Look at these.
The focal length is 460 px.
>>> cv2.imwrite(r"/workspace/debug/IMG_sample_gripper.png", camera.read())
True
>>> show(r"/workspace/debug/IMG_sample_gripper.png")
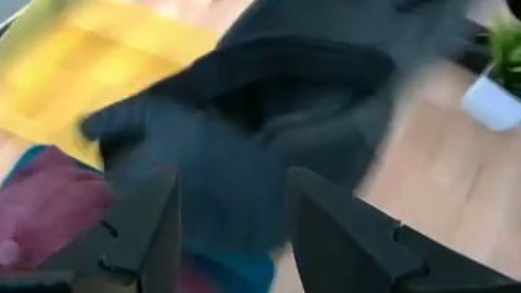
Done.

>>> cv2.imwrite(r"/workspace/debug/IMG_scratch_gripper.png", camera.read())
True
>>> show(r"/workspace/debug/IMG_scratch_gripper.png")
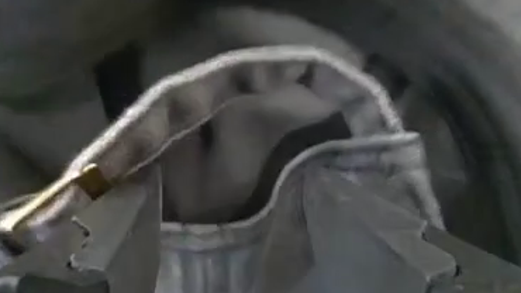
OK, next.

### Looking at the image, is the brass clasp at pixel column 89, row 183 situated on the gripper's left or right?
left

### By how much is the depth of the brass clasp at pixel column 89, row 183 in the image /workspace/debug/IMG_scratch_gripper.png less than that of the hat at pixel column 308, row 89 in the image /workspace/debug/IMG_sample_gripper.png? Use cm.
14.4 centimetres

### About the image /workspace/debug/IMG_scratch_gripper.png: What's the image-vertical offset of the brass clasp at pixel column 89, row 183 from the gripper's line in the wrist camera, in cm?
up by 1.0 centimetres

